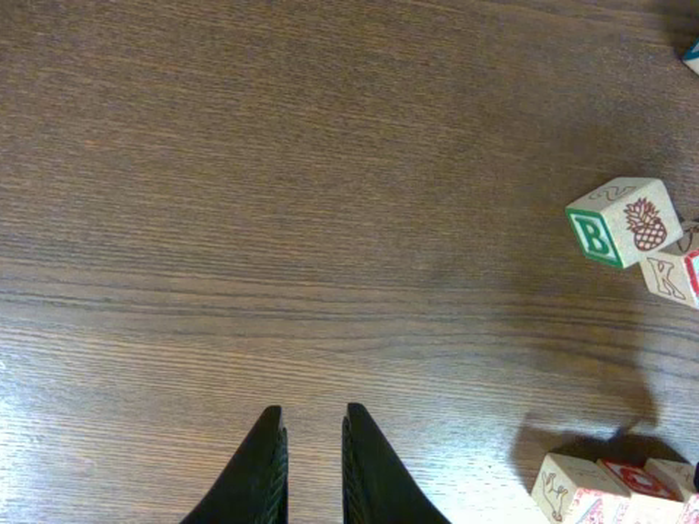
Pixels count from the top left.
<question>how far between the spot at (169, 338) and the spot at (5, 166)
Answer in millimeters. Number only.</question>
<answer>109</answer>
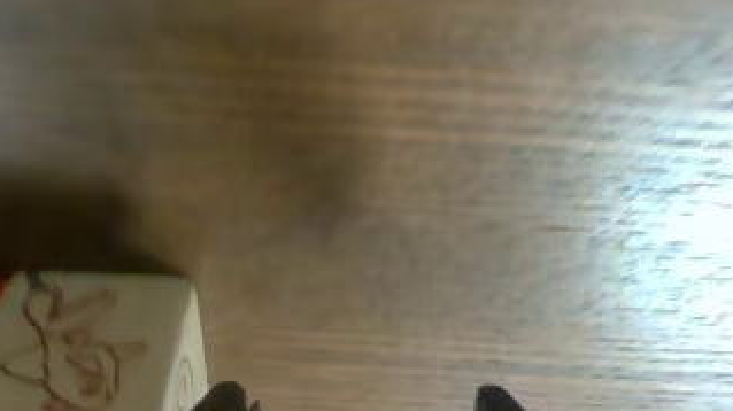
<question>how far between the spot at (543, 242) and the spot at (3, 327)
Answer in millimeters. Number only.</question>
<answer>81</answer>
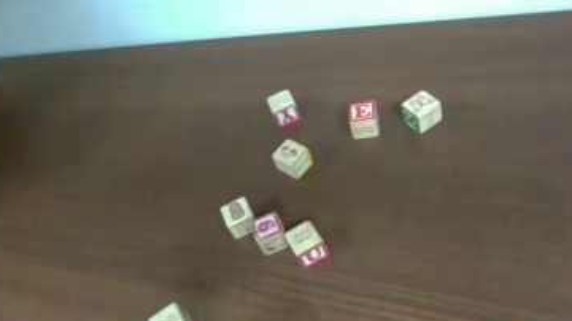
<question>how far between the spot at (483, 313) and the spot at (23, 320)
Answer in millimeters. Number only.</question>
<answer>503</answer>
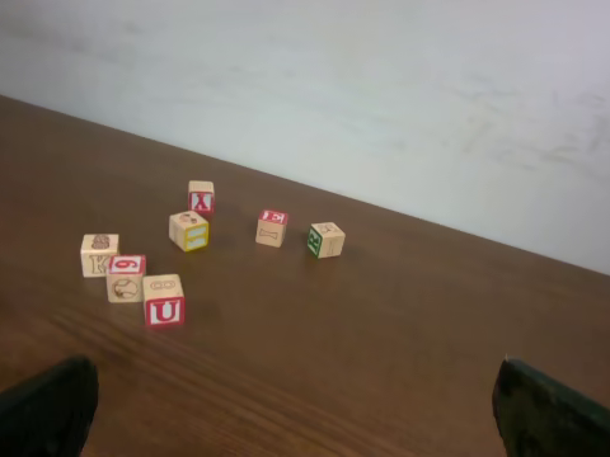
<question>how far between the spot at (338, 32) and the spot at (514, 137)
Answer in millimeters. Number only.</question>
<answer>270</answer>
